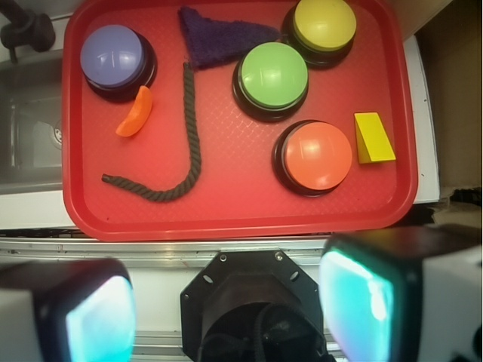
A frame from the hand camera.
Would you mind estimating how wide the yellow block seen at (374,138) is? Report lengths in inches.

Roughly 1.5 in.

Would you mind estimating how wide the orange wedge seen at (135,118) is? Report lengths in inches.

Roughly 0.8 in.

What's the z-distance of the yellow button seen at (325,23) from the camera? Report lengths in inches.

It's about 10.3 in away.

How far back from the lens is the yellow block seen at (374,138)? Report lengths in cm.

Approximately 28.0 cm.

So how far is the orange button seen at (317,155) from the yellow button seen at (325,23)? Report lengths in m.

roughly 0.149 m

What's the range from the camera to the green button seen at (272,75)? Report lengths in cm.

Its depth is about 25.6 cm.

